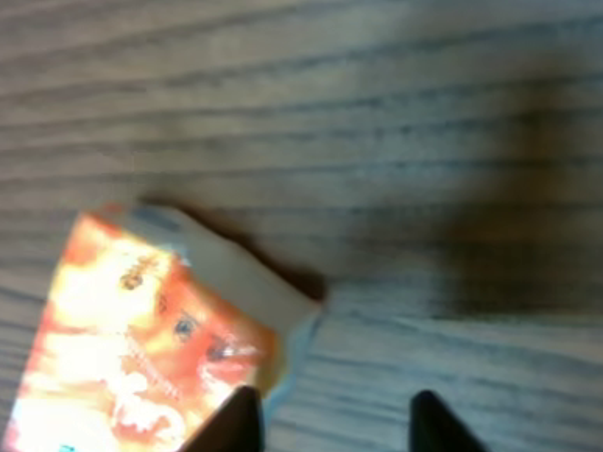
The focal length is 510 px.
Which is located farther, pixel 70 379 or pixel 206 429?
pixel 70 379

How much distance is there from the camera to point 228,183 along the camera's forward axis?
0.392 ft

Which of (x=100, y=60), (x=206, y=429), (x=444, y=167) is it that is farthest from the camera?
(x=100, y=60)

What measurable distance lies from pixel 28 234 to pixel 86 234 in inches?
1.83

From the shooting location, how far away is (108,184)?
13.1 centimetres

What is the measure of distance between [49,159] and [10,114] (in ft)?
0.050

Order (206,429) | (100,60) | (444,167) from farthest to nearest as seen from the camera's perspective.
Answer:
(100,60) → (444,167) → (206,429)

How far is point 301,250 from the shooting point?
0.386ft

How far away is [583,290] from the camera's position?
0.323 feet

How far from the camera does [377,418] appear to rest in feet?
0.404

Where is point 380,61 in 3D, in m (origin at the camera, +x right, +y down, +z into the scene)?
(0.016, -0.033, 0.100)

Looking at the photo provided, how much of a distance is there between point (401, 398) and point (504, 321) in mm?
32

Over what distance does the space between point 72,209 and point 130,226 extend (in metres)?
0.036

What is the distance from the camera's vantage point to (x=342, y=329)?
12.0 centimetres

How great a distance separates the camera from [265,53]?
0.108 metres

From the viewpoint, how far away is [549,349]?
0.104m

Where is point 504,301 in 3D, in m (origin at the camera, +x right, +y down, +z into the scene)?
(0.043, 0.016, 0.105)

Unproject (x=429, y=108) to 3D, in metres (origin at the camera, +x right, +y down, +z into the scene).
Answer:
(0.026, -0.024, 0.100)

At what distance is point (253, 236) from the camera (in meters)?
0.121

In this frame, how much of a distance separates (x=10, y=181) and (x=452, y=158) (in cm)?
11.6

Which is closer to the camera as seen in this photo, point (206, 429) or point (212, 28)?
point (206, 429)

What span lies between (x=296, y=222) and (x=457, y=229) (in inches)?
1.41

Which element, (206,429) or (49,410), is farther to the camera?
(49,410)
